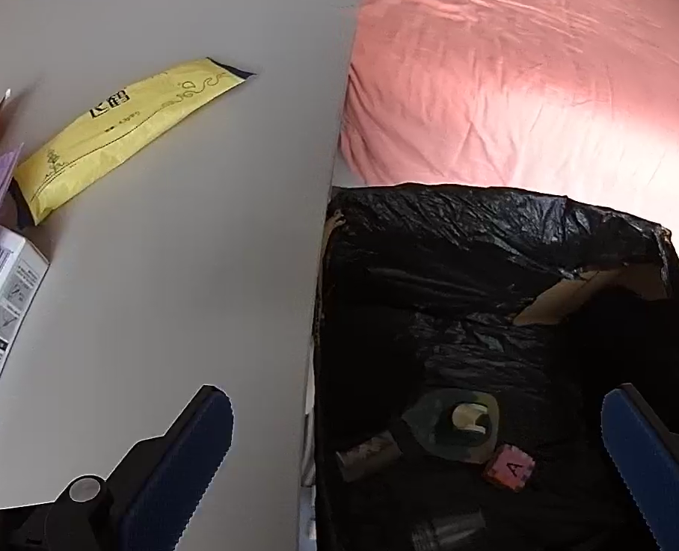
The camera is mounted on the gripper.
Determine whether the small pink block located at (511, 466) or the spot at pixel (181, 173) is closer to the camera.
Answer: spot at pixel (181, 173)
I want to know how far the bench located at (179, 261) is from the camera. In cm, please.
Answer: 20.6
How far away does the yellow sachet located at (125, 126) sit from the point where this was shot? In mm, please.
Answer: 212
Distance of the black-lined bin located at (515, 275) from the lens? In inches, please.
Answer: 16.2
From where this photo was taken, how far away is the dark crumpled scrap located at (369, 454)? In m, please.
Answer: 0.426
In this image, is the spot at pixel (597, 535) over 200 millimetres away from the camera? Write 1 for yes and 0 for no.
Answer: 1
